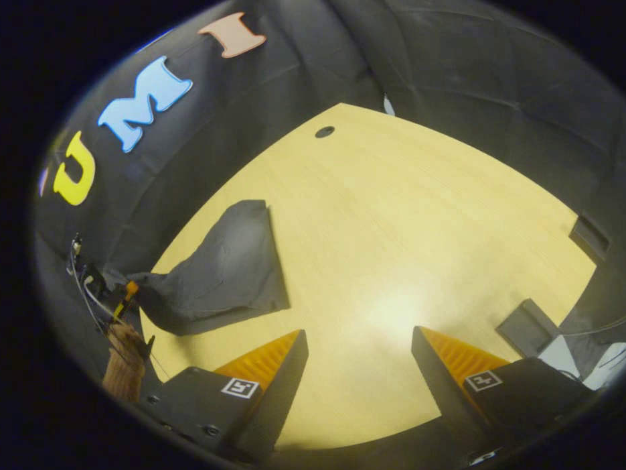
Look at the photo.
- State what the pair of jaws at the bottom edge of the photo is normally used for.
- They are used to grip and hold objects.
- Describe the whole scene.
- A wide-angle view shows a light wooden table with a piece of dark fabric lying on its left side. Two black and orange gripper fingers reach in from the bottom. Dark draped material surrounds the table, with the large colorful letters U, M and I at the upper left.
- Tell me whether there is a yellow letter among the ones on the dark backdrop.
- Yes, there is a yellow one.
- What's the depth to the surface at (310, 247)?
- The surface at (310, 247) sits about 27.0cm away.
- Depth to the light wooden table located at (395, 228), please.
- Estimated at 22.5cm.
